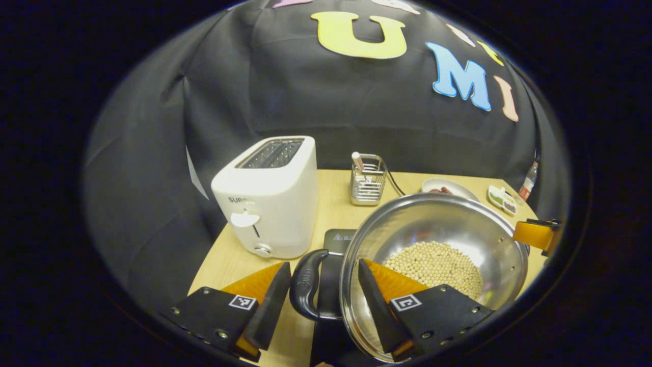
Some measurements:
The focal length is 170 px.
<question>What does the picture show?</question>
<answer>A gripper reaches toward the handle of a metal pan holding small pale round pieces, on a table with a white toaster, in front of a black cloth with colorful letters.</answer>
<question>What is the depth value of pixel (368, 81)?</question>
<answer>Approx. 0.401 meters.</answer>
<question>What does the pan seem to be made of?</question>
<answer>Shiny metal, likely stainless steel</answer>
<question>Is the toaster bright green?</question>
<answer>No, the toaster is white.</answer>
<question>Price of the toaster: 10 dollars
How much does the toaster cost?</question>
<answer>10 dollars</answer>
<question>Is it the black induction cooktop @ (338, 238) or the white toaster @ (267, 196) that's closer to the camera?</question>
<answer>The white toaster.</answer>
<question>Where along the depth axis is the shiny steel pot @ (433, 270), counting from the camera?</question>
<answer>Approx. 0.167 meters.</answer>
<question>Tell me the distance from the viewpoint to pixel (412, 242).</question>
<answer>Approx. 0.214 meters.</answer>
